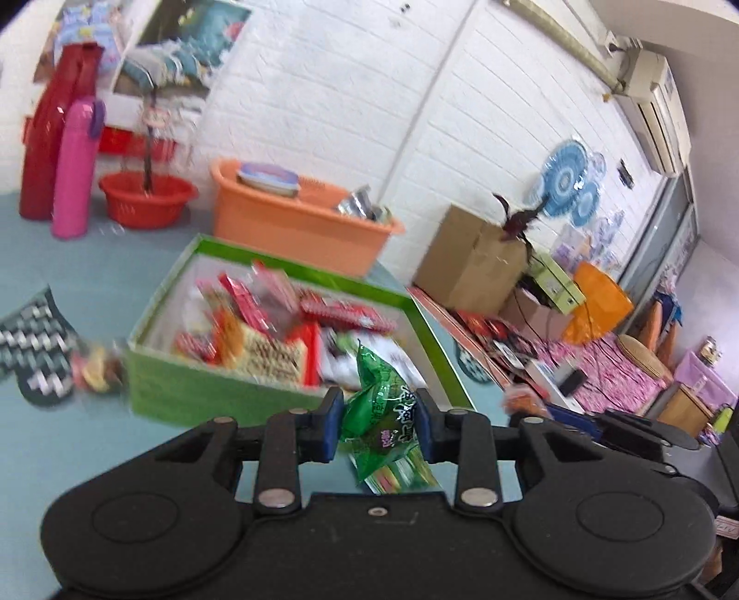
point 341,131 depth from viewpoint: 642 mm
camera-to-point 312,401 distance: 225 mm
point 581,204 depth (from camera): 1161 mm
foreground pick, point 203,122 vs point 230,391: point 230,391
depth to point 165,225: 466 mm
estimated depth of point 314,47: 504 mm
